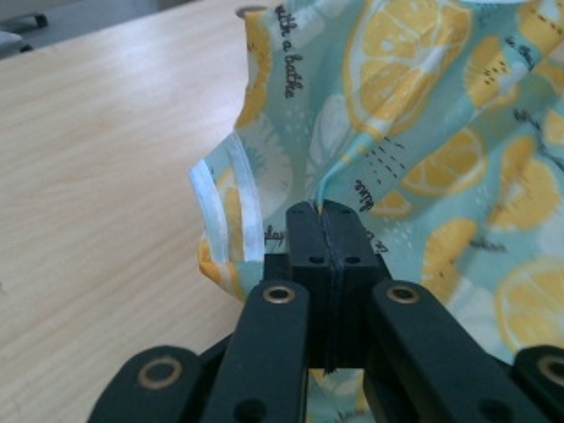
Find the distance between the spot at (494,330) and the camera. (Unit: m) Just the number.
0.177
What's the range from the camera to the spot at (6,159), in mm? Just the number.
304
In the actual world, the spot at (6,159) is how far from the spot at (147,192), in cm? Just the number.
12.8
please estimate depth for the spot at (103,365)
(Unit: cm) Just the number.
19.6
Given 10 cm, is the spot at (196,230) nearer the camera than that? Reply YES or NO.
NO
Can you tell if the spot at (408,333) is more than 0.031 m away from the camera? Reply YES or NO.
YES
